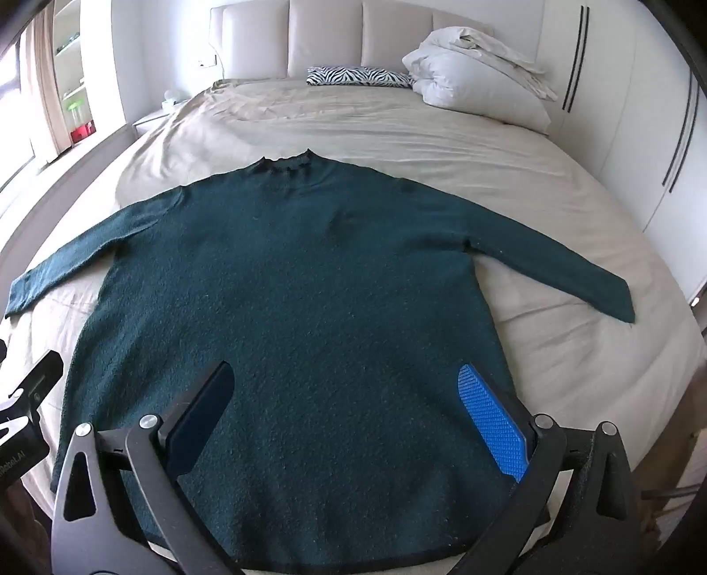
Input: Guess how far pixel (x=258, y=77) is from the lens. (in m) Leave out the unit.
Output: 1.283
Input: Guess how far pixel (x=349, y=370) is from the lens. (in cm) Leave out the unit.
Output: 24.2
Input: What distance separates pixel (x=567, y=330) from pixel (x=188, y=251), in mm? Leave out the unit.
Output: 556
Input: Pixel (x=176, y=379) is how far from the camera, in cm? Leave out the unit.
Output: 22.1
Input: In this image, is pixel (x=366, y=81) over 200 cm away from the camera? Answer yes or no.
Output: no
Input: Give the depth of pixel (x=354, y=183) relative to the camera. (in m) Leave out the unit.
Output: 0.440
